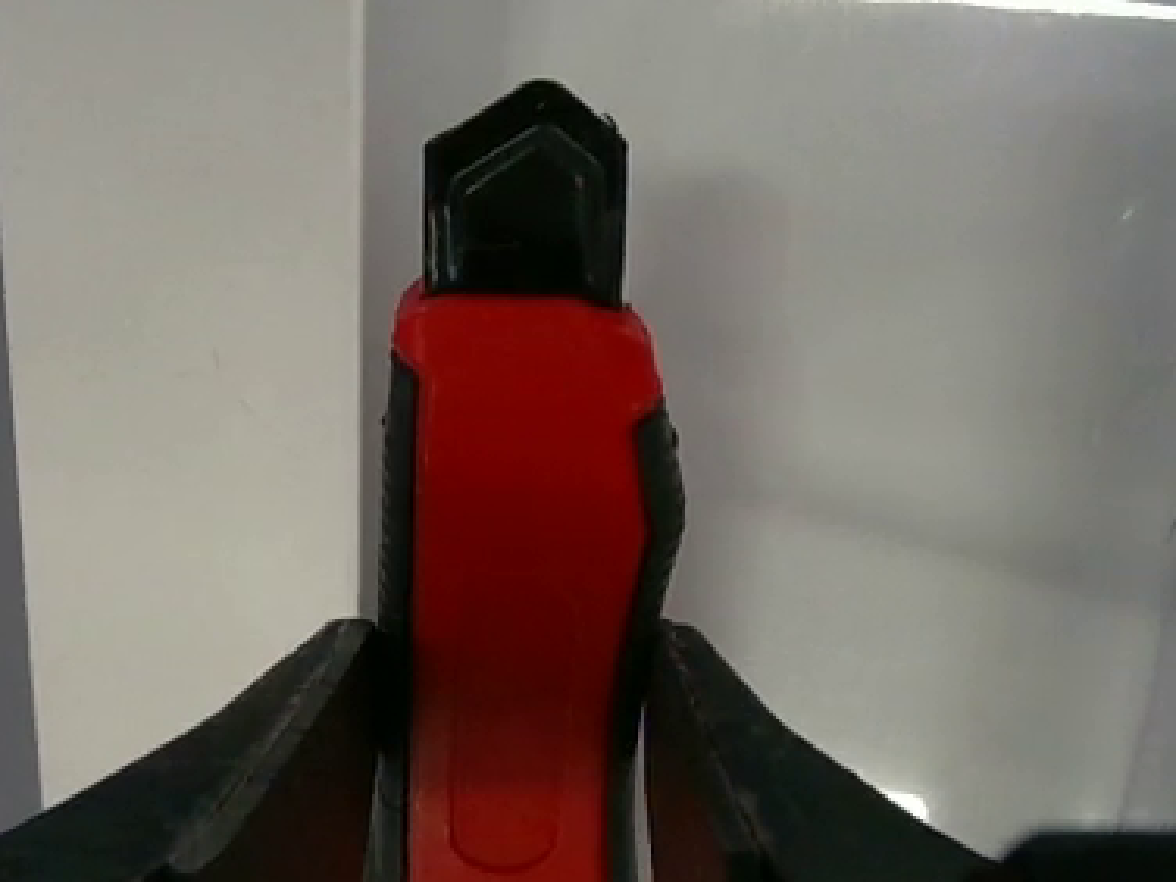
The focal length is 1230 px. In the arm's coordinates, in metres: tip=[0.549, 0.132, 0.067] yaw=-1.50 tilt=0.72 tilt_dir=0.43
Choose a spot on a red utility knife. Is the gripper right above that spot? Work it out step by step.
Red utility knife: pixel (533, 480)
Going straight down, the gripper lands at: (506, 653)
Error right in the picture ≈ 0.010 m
Error up in the picture ≈ 0.025 m
Picture right, in the arm's axes = (cos(yaw), sin(yaw)) = (cos(-1.50), sin(-1.50)) = (0.071, -0.997)
Picture up, in the arm's axes = (-sin(yaw), cos(yaw)) = (0.997, 0.071)
Move = error right × picture right + error up × picture up = 0.010 × (0.071, -0.997) + 0.025 × (0.997, 0.071) = (0.026, -0.008) m
Target = tip + move = (0.549, 0.132) + (0.026, -0.008) = (0.575, 0.124) m
Distance to move = √(0.026² + (-0.008)²) = 0.027 m
Lined up (within 0.02 m)? 0.027 ≥ 0.02, so no
